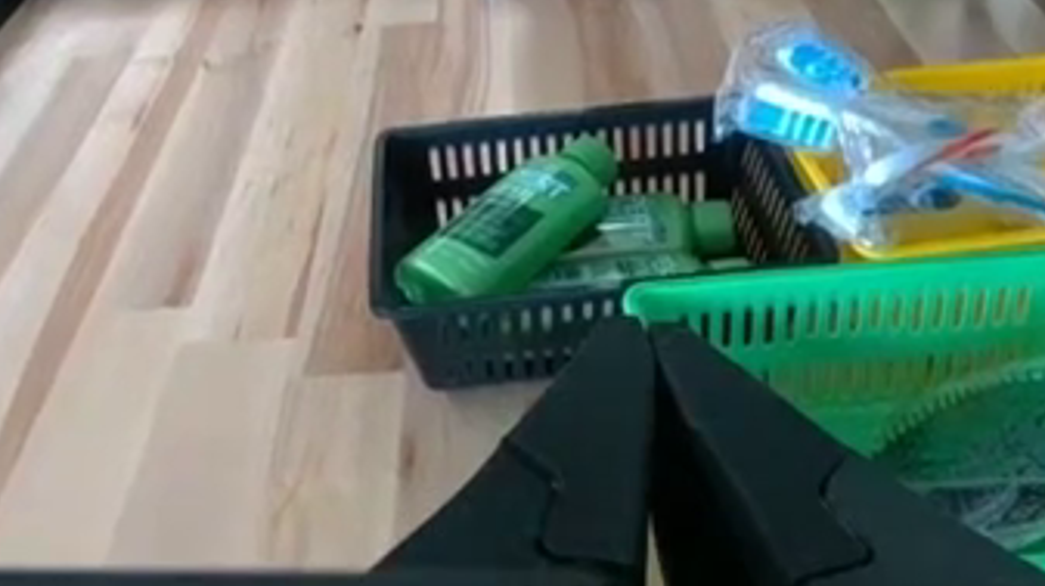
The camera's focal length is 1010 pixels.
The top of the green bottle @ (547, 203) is 6 cm above the table.
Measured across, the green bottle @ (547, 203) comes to 3 cm.
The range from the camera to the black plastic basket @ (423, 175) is 42 cm.
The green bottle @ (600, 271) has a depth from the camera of 37 cm.
